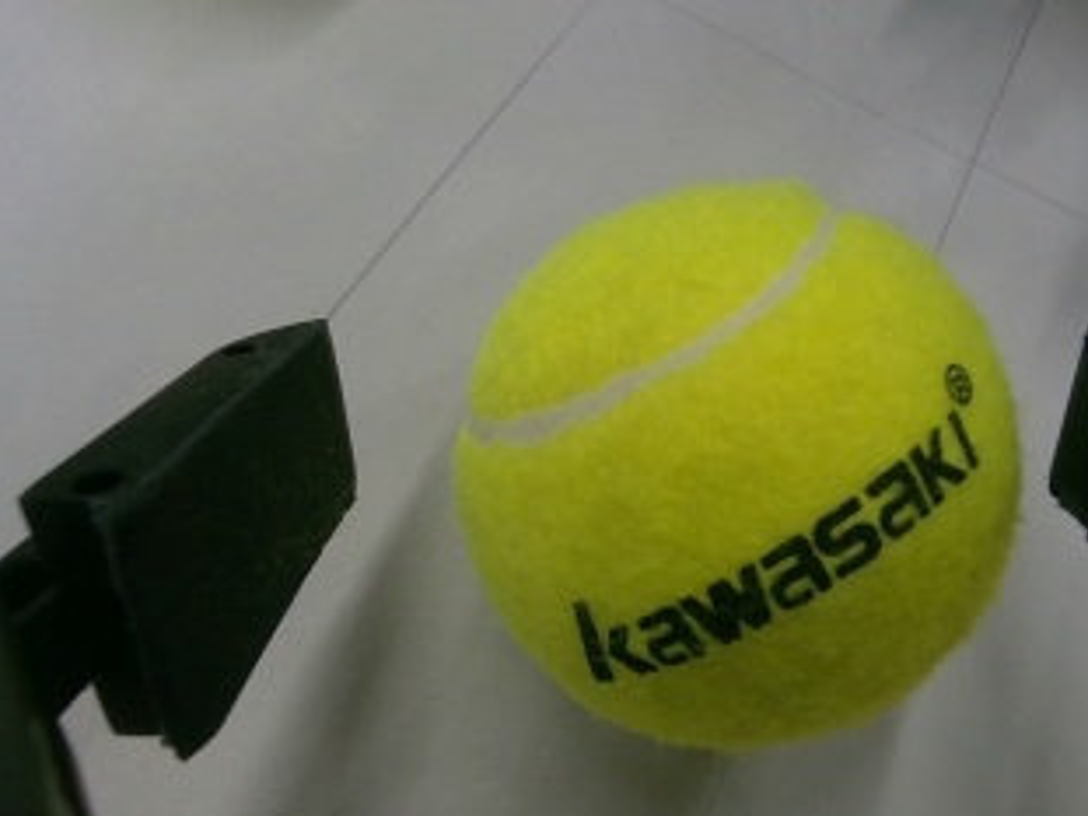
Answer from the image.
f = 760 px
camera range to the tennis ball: 0.06 metres
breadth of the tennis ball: 0.06 metres
